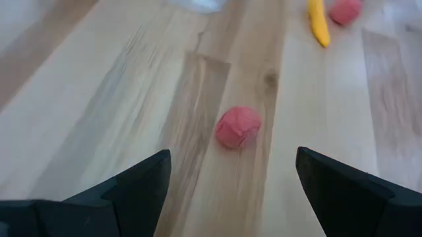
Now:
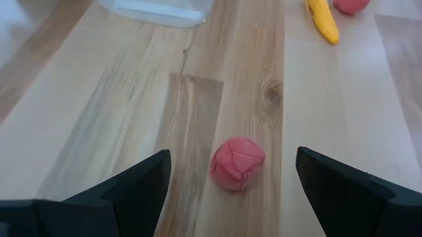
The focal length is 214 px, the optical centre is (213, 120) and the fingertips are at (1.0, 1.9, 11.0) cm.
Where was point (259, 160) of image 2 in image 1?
[257, 124]
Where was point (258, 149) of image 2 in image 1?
[256, 116]
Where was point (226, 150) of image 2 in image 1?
[233, 113]
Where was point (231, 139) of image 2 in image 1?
[237, 107]
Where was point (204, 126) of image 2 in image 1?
[212, 98]
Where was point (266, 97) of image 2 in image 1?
[265, 81]
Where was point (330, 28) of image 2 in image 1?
[323, 33]
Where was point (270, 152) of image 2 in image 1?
[264, 126]
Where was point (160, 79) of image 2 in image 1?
[177, 55]
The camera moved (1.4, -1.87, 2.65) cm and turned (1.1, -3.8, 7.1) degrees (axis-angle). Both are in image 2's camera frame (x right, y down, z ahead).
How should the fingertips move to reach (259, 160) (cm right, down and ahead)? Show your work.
Match in image 1: (257, 124)
Lens distortion: small
With the camera's turn undone = (257, 124) rotated by (-1.1, 3.8, -7.1) degrees = (272, 122)
Parallax in y = 122 - 160 = -38 px
Pixels from centre = 122 - 120 = 2 px
Depth = (focal length · move down - pixels from centre · move ahead) / parallax = (214 · (-1.87) - 2 · 2.65) / (-38) = (-400.18 - 5.3) / (-38) = -405.48 / (-38) = 10.7 cm
Right of the camera = (x - centre x) · depth / focal length = (259 - 213) · 10.7 / 214 = 2.3 cm
Down from the camera = (y - centre y) · depth / focal length = (160 - 120) · 10.7 / 214 = 2.0 cm
From the fingertips = (right, down, depth) - fingertips = (2.3, 2.0, 10.7) - (1.0, 1.9, 11.0) = (1.3, 0.1, -0.3) cm
Is that point where the fingertips would close? yes
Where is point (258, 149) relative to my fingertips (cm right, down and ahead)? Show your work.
Match in image 1: (256, 116)
Lens distortion: small
With the camera's turn undone = (256, 116) rotated by (-1.1, 3.8, -7.1) degrees = (270, 114)
Parallax in y = 114 - 149 = -35 px
Pixels from centre = 114 - 120 = -6 px
Depth = (focal length · move down - pixels from centre · move ahead) / parallax = (214 · (-1.87) - (-6) · 2.65) / (-35) = (-400.18 - (-15.9)) / (-35) = -384.28 / (-35) = 11.0 cm
Right of the camera = (x - centre x) · depth / focal length = (258 - 213) · 11.0 / 214 = 2.3 cm
Down from the camera = (y - centre y) · depth / focal length = (149 - 120) · 11.0 / 214 = 1.5 cm
From the fingertips = (right, down, depth) - fingertips = (2.3, 1.5, 11.0) - (1.0, 1.9, 11.0) = (1.3, -0.4, 0.0) cm
Is that point where the fingertips would close? yes
